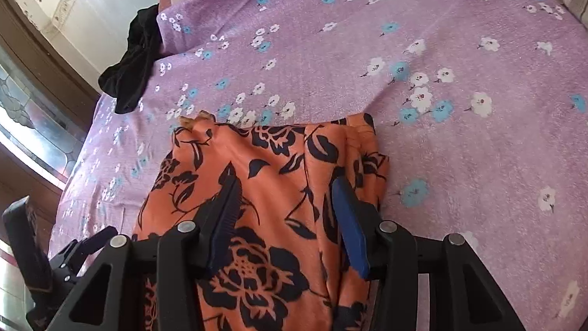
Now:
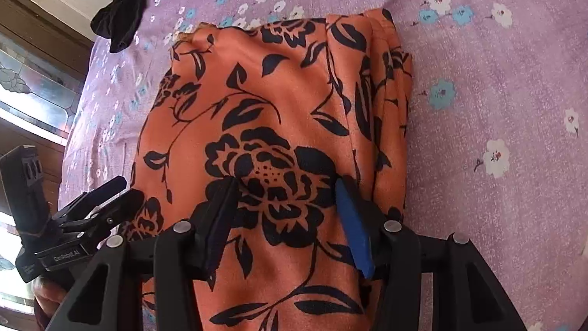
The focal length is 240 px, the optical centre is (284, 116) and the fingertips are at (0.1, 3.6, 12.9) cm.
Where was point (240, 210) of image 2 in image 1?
[222, 293]
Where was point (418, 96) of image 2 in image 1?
[391, 196]
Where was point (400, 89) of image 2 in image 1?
[369, 194]
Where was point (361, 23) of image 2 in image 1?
[335, 134]
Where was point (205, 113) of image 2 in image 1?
[200, 207]
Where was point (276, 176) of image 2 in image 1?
[251, 269]
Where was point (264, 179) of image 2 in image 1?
[241, 271]
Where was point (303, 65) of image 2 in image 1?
[282, 172]
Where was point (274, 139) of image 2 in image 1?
[253, 238]
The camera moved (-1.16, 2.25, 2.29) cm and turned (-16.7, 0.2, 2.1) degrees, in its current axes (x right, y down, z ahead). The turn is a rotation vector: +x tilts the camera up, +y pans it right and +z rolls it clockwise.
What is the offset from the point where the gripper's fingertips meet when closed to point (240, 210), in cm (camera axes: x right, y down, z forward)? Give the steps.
In image 1: (222, 293)
Lens distortion: too large to triangulate
Depth ≈ 11.8 cm
Right of the camera ≈ -2.4 cm
Down from the camera ≈ 4.9 cm
Offset = (right, down, depth) - fingertips = (-2.4, 4.9, 11.8) - (0.1, 3.6, 12.9) = (-2.5, 1.3, -1.1) cm
Between the fingers? maybe
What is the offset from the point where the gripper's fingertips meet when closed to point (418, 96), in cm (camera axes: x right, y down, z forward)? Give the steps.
In image 1: (391, 196)
Lens distortion: too large to triangulate
Depth ≈ 14.6 cm
Right of the camera ≈ 9.1 cm
Down from the camera ≈ -1.4 cm
Offset = (right, down, depth) - fingertips = (9.1, -1.4, 14.6) - (0.1, 3.6, 12.9) = (9.0, -5.0, 1.7) cm
Between the fingers? no
